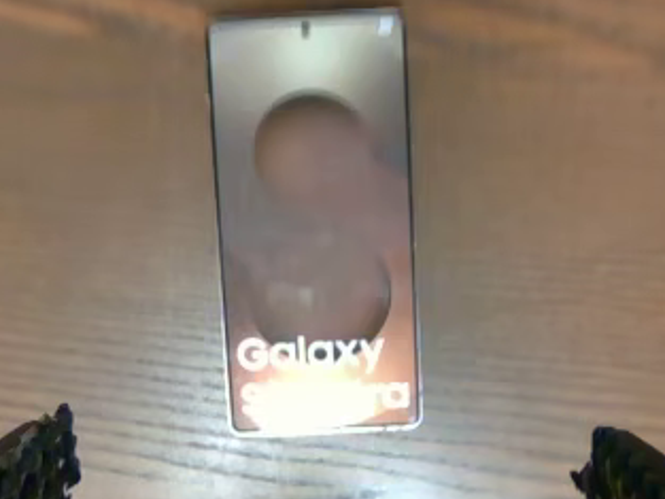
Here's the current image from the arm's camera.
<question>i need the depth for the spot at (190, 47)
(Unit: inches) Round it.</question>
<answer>About 11 inches from the camera.</answer>
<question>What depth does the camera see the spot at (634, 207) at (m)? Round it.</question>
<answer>0.28 meters from the camera.</answer>
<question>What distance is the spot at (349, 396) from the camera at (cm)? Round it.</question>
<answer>Looks like 28 centimeters.</answer>
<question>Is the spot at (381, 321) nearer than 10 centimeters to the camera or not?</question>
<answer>No.</answer>
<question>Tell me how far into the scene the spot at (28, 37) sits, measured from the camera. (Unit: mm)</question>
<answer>It's about 266 millimeters away.</answer>
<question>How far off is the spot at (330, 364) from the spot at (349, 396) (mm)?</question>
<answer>About 15 millimeters apart.</answer>
